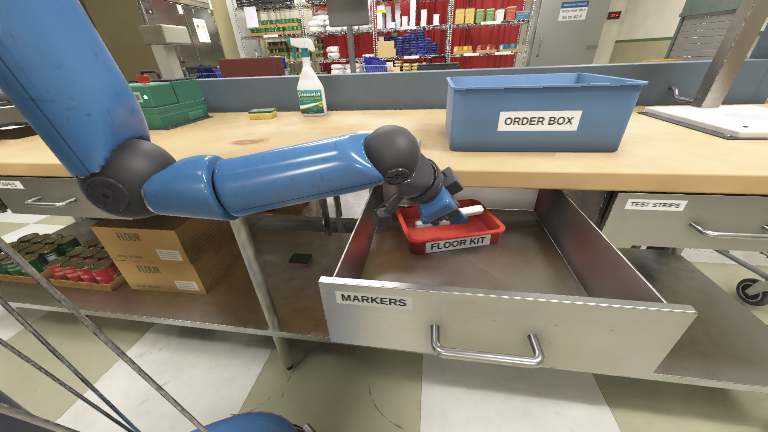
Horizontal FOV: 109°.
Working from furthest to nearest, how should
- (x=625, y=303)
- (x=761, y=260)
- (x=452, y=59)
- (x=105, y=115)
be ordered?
(x=452, y=59), (x=761, y=260), (x=625, y=303), (x=105, y=115)

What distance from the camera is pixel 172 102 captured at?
1.034 m

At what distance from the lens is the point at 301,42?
3.285 ft

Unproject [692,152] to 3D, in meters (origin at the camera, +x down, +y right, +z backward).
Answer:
(-0.135, 0.654, -0.588)

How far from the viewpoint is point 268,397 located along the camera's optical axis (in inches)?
40.62

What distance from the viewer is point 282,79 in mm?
1197

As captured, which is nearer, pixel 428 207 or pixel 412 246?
pixel 428 207

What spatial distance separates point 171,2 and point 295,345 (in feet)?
16.504

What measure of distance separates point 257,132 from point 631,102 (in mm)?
981

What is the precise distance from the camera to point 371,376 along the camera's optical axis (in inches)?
42.68

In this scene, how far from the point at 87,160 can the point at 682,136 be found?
113.0cm

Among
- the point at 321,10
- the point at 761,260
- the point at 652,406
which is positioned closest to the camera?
the point at 652,406

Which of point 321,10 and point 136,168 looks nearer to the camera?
point 136,168

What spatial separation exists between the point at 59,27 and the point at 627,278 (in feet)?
2.246

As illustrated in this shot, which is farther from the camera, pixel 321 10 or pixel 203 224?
pixel 321 10

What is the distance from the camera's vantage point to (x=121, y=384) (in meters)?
1.096

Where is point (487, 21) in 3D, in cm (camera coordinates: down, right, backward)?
(-309.0, 164.4, -440.3)

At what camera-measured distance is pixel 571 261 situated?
521mm

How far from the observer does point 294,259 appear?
4.215 ft

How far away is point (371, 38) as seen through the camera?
17.496 ft

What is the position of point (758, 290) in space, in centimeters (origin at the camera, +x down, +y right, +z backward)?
(33.7, 169.5, -125.4)

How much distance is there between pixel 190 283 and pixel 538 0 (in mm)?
6415

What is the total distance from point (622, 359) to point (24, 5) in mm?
702
